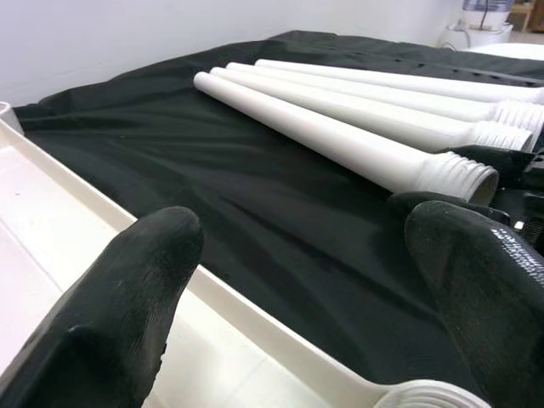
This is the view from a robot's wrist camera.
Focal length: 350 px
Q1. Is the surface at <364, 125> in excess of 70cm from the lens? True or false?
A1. False

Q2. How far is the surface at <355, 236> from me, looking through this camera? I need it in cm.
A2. 22.5

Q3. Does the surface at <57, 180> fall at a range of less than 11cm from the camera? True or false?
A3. False

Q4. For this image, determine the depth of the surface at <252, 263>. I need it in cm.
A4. 20.7

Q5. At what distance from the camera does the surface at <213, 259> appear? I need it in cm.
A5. 21.3

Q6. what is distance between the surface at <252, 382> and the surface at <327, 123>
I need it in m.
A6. 0.241

